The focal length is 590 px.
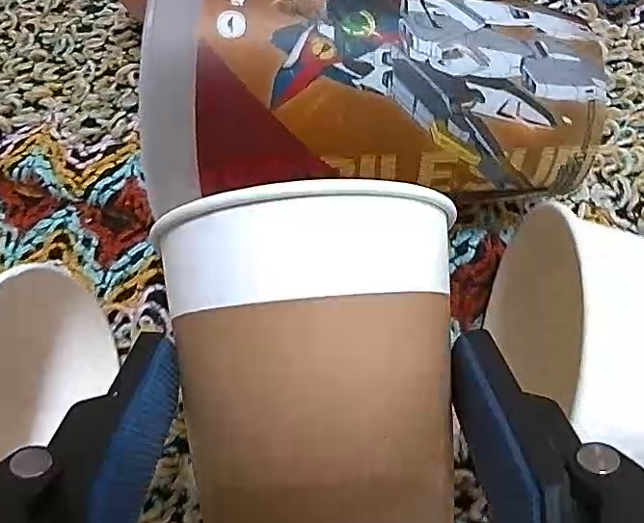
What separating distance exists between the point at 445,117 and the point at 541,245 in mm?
37

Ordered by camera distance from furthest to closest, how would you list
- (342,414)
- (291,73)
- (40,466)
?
(291,73) > (342,414) > (40,466)

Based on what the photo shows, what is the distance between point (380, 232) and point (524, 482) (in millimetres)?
49

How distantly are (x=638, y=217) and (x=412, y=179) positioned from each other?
9.1cm

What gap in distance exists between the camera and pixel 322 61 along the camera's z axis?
0.409 feet

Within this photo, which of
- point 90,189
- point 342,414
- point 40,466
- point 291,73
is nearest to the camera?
point 40,466

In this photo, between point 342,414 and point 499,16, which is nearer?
point 342,414

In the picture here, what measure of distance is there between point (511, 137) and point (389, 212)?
0.164 ft

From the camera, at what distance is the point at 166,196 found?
138 millimetres

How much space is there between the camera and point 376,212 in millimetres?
104

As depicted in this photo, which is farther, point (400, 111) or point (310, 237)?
point (400, 111)

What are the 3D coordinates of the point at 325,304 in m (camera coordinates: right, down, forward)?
(0.001, 0.007, 0.102)

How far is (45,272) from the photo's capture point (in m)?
0.137

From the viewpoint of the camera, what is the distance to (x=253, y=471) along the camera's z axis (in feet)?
0.338

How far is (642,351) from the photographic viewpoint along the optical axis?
10.2 cm

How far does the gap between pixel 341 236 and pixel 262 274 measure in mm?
15

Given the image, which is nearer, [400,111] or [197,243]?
[197,243]

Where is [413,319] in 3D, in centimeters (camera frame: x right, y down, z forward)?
(1.6, 1.1, 10.6)

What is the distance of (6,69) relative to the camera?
0.223 metres

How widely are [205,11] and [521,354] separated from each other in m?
0.110

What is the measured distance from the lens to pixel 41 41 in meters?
0.229

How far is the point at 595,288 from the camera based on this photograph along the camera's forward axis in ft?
0.341

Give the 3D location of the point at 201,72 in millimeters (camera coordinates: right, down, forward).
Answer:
(-26, -40, 121)
